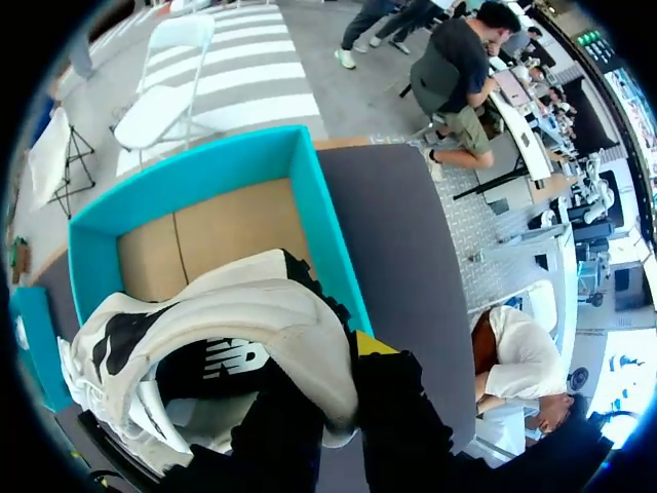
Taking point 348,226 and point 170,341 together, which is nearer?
point 170,341

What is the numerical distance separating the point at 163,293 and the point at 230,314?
1.023 feet

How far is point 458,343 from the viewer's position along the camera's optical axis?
1.433ft

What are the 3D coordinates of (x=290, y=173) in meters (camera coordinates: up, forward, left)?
(0.129, 0.326, 0.085)

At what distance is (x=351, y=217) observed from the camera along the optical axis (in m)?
0.384

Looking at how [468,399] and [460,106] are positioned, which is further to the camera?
[460,106]

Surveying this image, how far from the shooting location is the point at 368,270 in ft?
1.256

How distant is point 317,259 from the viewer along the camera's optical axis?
314 mm

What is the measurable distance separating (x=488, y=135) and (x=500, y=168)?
38.1 centimetres

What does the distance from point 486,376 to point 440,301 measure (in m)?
0.586

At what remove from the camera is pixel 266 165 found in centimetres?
27.7

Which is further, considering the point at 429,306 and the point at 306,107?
the point at 306,107

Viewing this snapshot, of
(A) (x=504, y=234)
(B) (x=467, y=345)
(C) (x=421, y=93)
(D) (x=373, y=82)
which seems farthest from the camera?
(A) (x=504, y=234)

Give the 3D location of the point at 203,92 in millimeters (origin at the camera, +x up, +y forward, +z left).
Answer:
(1142, 981, 993)

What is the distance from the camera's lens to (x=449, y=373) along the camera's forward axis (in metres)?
0.421

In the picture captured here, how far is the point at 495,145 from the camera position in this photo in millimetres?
1365

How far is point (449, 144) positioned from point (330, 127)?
1094 millimetres

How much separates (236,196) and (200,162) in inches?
4.52

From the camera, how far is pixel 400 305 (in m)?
0.395

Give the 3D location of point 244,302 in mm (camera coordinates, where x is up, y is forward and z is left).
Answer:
(-19, 75, 37)

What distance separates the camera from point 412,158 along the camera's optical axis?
1.462 ft

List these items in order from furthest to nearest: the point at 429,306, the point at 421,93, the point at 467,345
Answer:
1. the point at 421,93
2. the point at 467,345
3. the point at 429,306

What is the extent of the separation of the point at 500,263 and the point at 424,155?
1.245 metres
